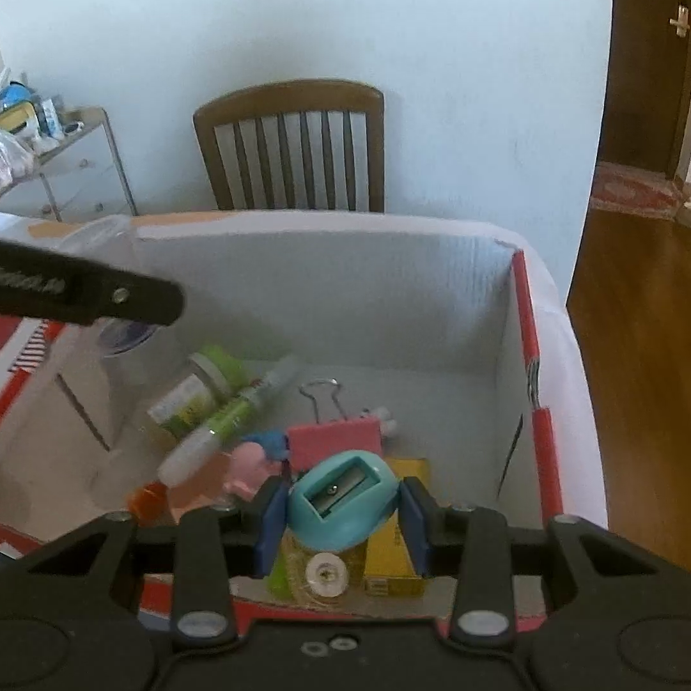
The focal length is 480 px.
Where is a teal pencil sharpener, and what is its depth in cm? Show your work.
Position in the image: (341, 503)
Edges: (296, 540), (386, 463)
Span in pixels = √((386 − 296)² + (540 − 463)²) = 118 px
Actual span ≈ 3.4 cm
Distance from the camera = focal length × actual span / span in pixels = 480 × 3.4 / 118 = 13.8 cm
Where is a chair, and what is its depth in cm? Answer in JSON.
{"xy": [291, 145], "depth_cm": 106.4}
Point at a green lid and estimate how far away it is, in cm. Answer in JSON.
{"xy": [225, 365], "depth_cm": 30.0}
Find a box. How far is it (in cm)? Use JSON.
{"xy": [355, 298], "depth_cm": 30.4}
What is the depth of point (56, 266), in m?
0.102
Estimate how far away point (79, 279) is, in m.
0.109
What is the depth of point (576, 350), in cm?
33.1
